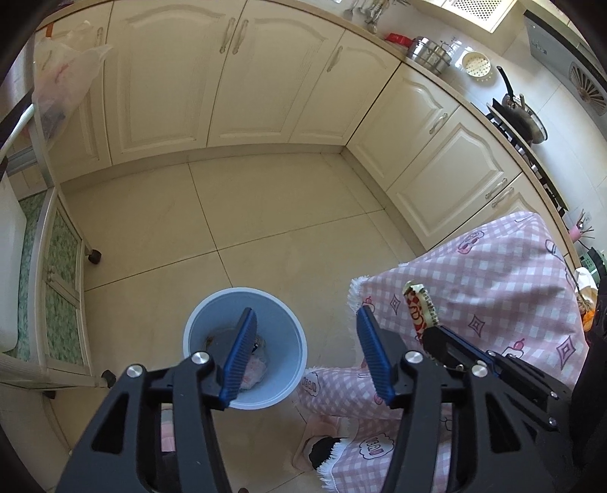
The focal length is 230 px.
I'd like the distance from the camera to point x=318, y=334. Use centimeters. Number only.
75.9
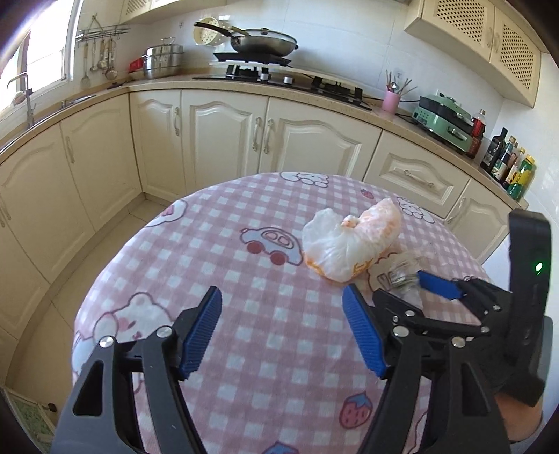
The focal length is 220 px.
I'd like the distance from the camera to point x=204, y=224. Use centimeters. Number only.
22.3
